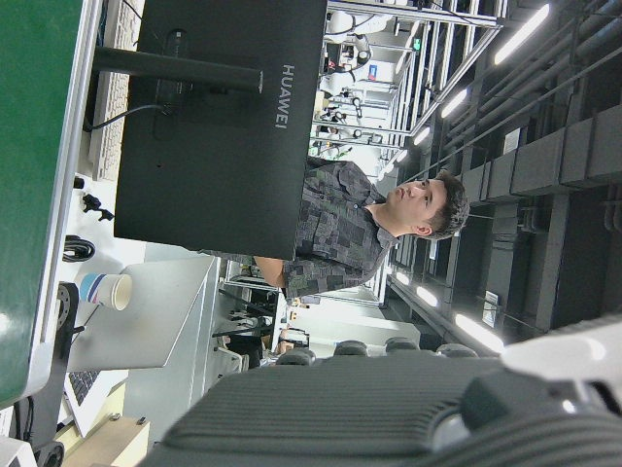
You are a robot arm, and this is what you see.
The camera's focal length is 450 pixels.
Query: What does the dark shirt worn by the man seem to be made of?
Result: Woven fabric
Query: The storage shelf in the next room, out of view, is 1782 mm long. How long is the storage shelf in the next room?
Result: 1782 mm
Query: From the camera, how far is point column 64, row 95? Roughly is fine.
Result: About 31 cm
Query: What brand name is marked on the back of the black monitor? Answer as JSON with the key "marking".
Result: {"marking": "HUAWEI"}
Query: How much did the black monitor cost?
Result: Can't tell from the photo
